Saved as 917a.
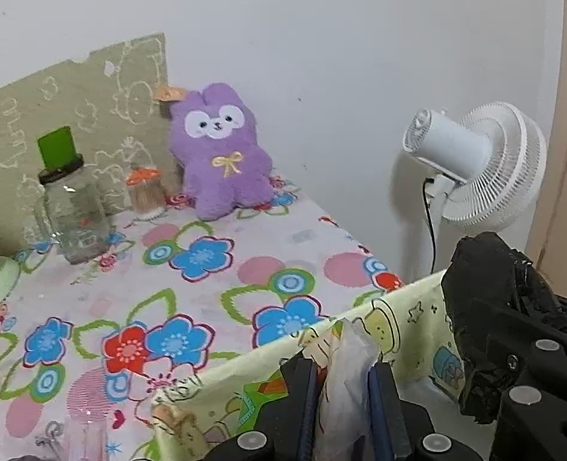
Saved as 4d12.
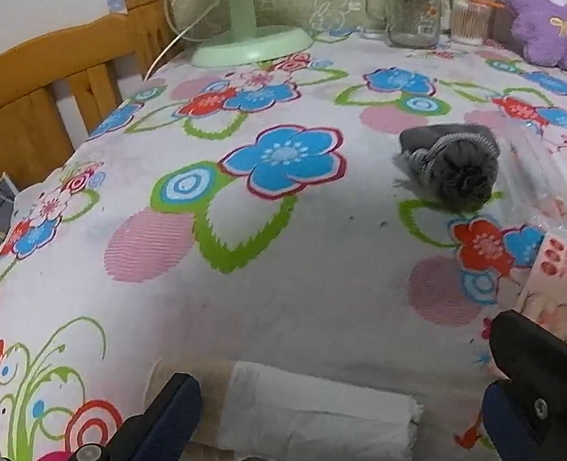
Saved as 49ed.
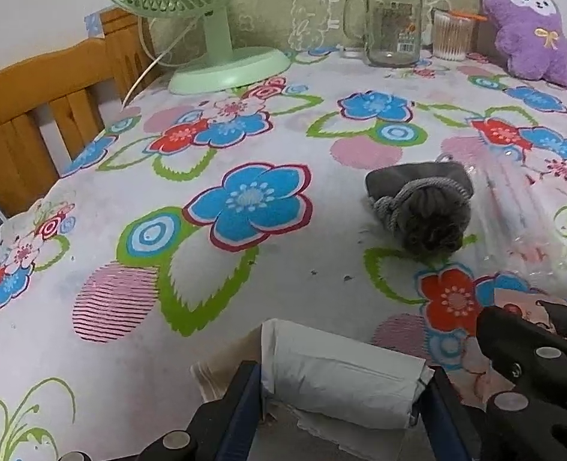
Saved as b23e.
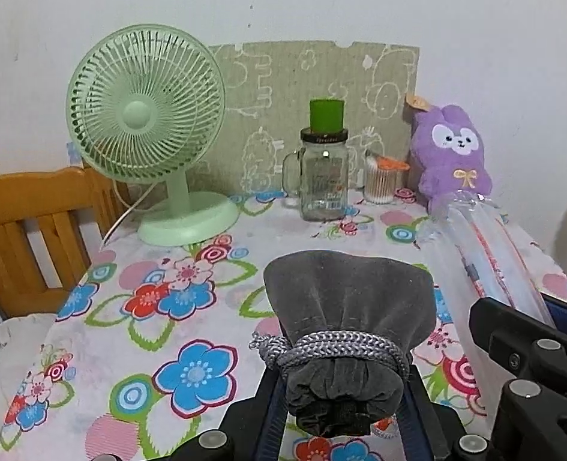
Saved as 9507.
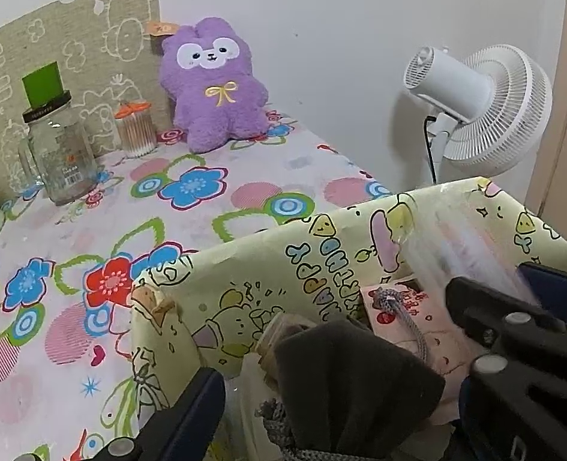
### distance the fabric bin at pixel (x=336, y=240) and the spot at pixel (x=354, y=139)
About 0.638 m, straight-line.

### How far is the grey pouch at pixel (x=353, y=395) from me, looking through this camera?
0.101 m.

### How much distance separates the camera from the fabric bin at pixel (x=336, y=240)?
0.173 m or so.

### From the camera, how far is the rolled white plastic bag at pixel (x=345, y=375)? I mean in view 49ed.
Depth: 0.100 m.

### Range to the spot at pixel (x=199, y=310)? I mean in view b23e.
The depth is 0.407 m.

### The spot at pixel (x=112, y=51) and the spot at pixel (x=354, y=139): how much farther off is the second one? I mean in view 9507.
Roughly 0.274 m.

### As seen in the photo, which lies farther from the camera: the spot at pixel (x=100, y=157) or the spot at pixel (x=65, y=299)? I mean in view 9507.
The spot at pixel (x=100, y=157), by depth.

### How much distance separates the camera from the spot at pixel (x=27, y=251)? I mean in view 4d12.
0.213 m, roughly.

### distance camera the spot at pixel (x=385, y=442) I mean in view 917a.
Around 0.071 m.

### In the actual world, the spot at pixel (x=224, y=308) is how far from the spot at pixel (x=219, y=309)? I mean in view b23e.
The distance is about 0.006 m.

